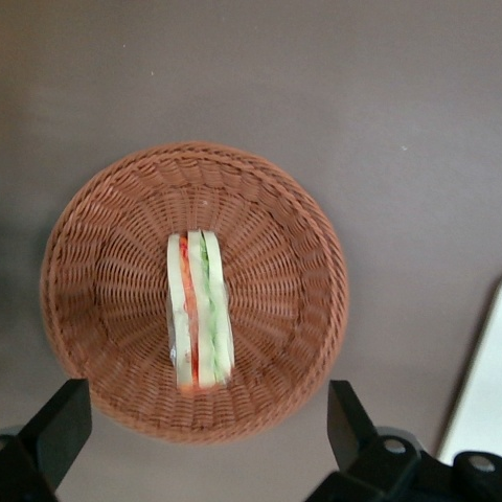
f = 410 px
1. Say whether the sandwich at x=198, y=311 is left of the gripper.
yes
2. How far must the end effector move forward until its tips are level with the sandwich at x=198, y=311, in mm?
About 182 millimeters.
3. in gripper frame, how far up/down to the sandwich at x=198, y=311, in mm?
Down 25 millimeters.
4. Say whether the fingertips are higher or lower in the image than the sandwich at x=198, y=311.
Lower.
